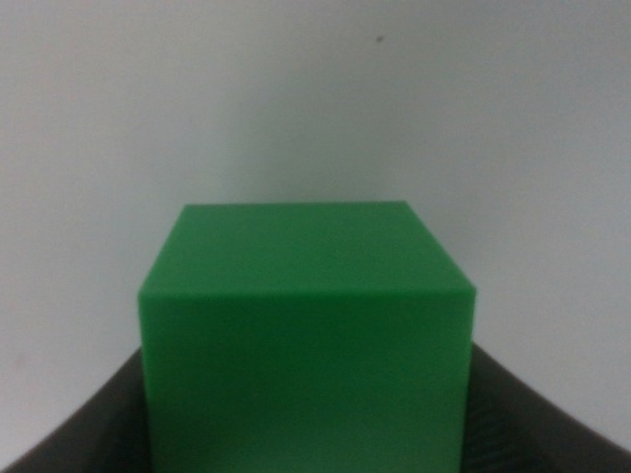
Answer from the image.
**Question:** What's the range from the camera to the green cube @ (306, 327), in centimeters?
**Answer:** The depth is 9.5 centimeters.

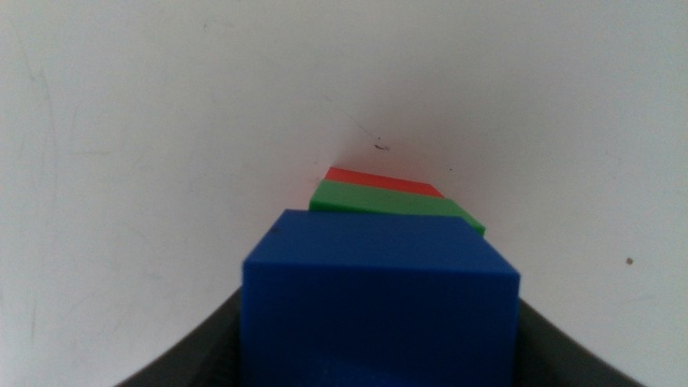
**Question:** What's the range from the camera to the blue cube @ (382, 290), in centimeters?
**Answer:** The depth is 8.8 centimeters.

